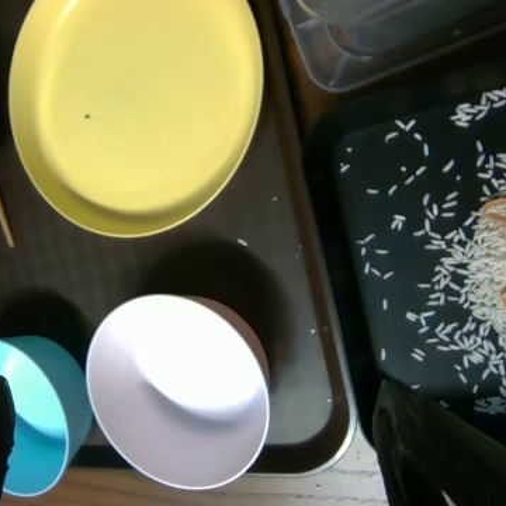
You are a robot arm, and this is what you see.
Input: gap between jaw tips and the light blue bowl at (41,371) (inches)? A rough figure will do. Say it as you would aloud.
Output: Nine inches
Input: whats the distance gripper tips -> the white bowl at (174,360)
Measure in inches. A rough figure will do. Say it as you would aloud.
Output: Nine inches
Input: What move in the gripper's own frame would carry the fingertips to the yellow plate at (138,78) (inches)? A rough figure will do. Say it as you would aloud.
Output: One inch to the left / two inches up / ten inches forward
